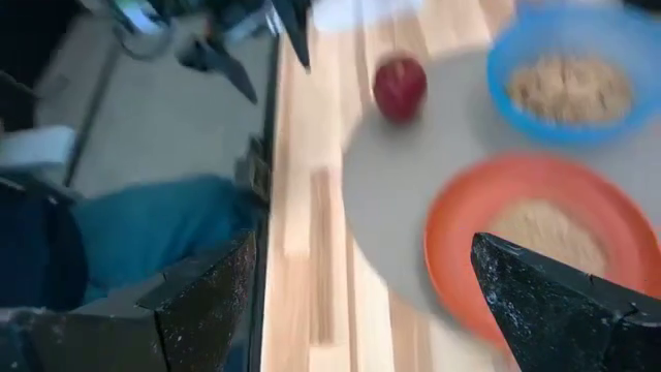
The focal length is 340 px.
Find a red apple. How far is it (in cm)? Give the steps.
Pixel: (400, 79)
Edge pixels: (399, 56), (399, 123)
Size in the image = 123 - 56 = 67 px
True size ≈ 8.0 cm
Depth = focal length * true size / size in the image = 340 * 8.0 / 67 = 40.6 cm
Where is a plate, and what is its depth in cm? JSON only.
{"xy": [520, 176], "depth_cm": 35.9}
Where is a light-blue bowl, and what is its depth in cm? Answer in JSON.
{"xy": [614, 32], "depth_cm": 37.2}
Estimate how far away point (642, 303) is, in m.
0.062
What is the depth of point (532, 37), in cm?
39.1
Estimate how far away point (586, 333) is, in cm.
6.4
